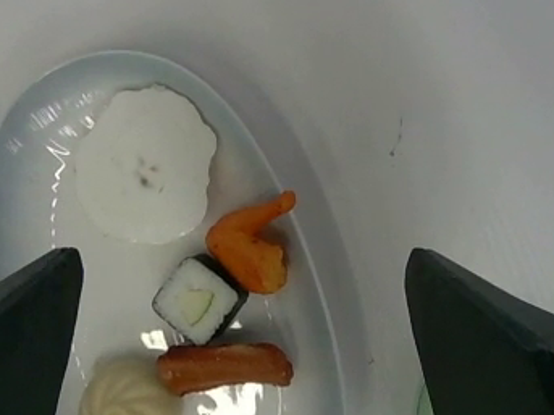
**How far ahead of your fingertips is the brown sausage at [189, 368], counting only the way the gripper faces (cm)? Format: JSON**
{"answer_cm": 6.6}

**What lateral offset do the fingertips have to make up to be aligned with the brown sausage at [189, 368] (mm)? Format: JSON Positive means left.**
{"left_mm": 31}

